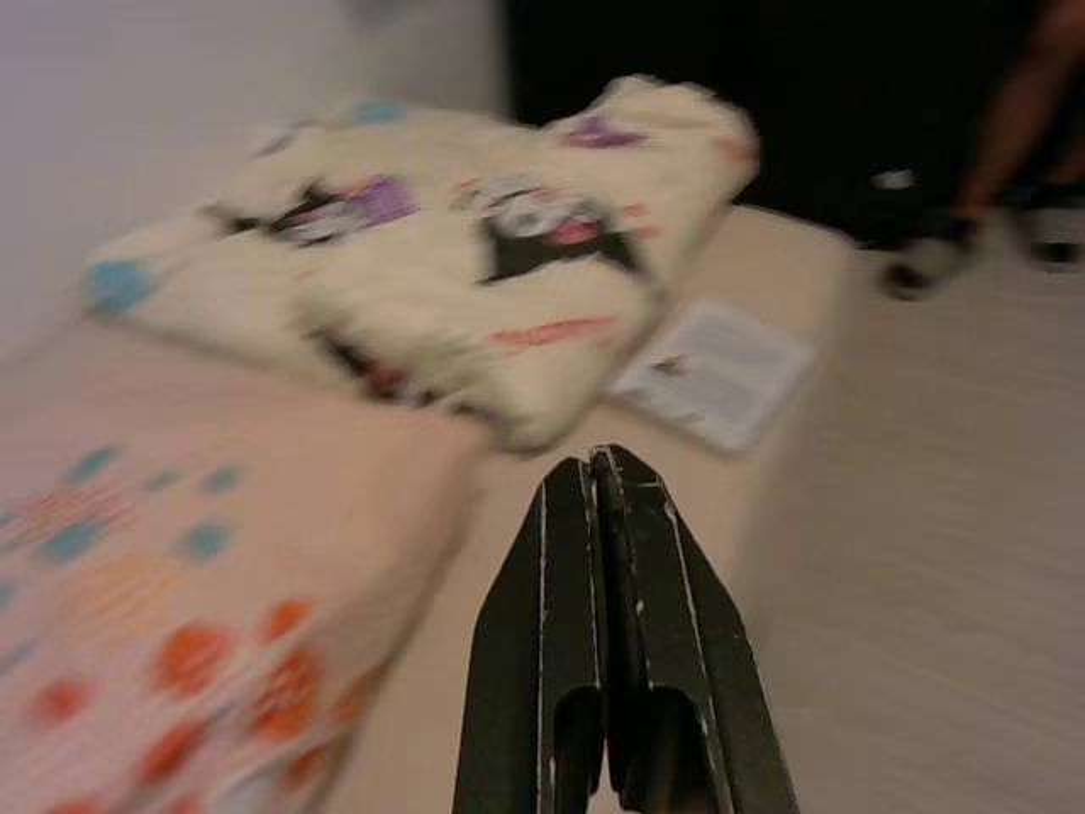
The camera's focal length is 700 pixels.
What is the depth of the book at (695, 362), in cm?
78.9
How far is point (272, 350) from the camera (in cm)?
78.2
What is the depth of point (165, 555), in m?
0.41
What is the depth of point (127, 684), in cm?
36.0
